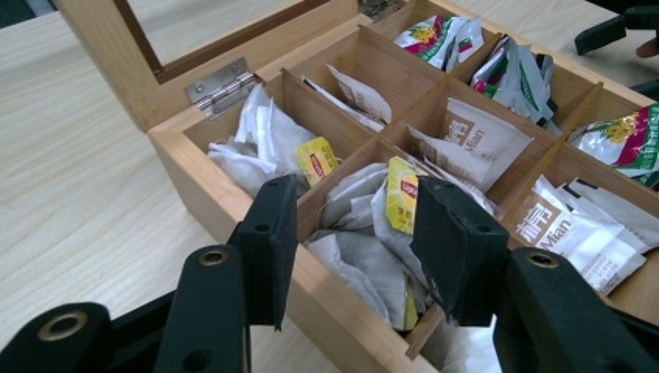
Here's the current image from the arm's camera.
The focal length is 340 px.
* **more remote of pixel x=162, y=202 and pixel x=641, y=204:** Pixel x=162, y=202
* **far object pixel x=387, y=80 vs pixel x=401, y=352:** Pixel x=387, y=80
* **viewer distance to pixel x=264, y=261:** 7.3 cm
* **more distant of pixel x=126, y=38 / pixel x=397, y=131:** Pixel x=397, y=131
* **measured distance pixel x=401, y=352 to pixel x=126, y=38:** 16.9 cm
